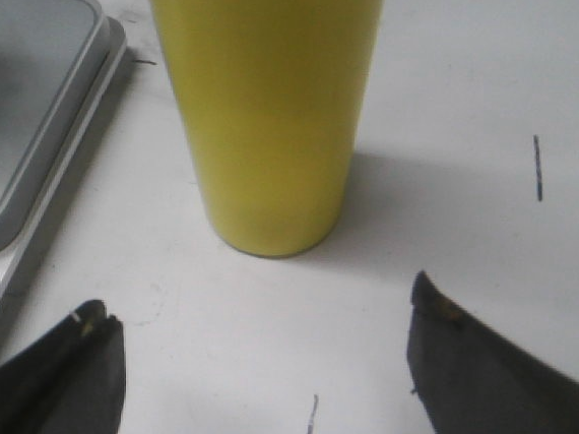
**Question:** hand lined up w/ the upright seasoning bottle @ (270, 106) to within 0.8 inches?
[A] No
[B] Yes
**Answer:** [A]

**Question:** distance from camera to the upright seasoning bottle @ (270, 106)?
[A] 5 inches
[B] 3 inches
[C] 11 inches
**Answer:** [A]

